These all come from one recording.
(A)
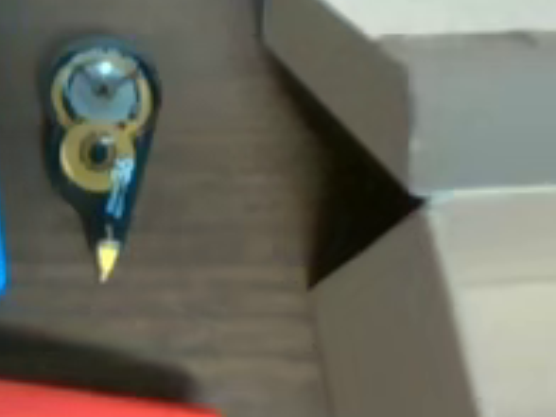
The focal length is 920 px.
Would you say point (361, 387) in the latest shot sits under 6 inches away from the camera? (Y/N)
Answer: N
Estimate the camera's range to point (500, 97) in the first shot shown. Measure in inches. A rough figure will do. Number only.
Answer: 14
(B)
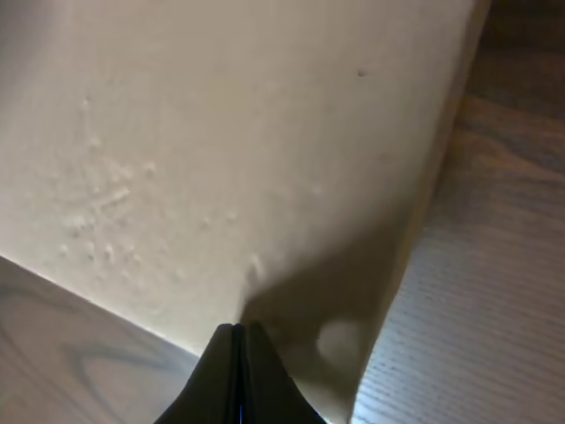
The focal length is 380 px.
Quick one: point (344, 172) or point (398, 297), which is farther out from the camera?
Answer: point (398, 297)
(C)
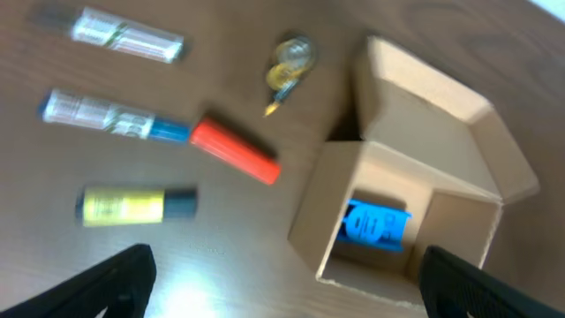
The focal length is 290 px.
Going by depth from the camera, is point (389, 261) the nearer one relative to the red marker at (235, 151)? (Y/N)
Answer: N
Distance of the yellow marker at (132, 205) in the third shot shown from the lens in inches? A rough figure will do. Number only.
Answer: 12
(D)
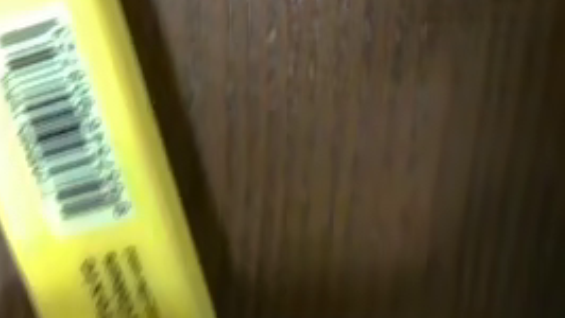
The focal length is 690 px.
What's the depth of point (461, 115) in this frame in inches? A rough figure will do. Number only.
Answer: 4
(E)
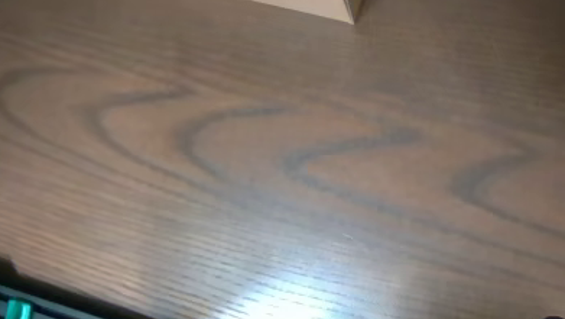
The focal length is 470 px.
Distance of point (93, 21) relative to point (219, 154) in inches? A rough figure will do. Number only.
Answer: 7
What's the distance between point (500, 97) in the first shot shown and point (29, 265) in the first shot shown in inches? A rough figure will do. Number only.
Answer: 7
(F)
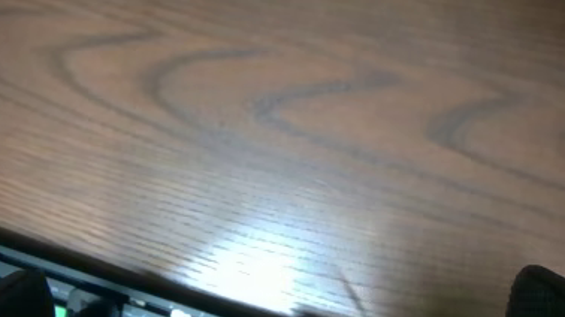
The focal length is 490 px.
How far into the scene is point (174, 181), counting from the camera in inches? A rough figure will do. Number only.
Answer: 16
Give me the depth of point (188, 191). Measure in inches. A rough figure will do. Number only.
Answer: 16
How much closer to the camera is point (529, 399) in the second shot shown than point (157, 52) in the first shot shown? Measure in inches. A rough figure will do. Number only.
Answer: 8
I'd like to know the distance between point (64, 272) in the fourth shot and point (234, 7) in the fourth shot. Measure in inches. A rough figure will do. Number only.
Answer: 2
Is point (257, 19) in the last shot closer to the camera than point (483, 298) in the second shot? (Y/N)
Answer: N
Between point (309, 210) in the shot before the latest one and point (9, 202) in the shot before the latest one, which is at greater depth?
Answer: point (9, 202) in the shot before the latest one
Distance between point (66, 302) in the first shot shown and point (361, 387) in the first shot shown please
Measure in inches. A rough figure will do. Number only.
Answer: 4
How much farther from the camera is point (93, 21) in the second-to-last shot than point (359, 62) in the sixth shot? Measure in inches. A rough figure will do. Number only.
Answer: 3
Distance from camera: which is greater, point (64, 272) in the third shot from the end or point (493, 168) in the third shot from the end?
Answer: point (493, 168) in the third shot from the end
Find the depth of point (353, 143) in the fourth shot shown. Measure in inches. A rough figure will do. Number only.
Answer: 4
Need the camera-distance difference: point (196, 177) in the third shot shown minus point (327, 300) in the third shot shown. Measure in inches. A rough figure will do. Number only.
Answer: -2
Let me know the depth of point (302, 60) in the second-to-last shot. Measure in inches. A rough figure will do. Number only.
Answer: 15
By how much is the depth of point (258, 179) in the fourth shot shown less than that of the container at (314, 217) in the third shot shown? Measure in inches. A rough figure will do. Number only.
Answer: 8
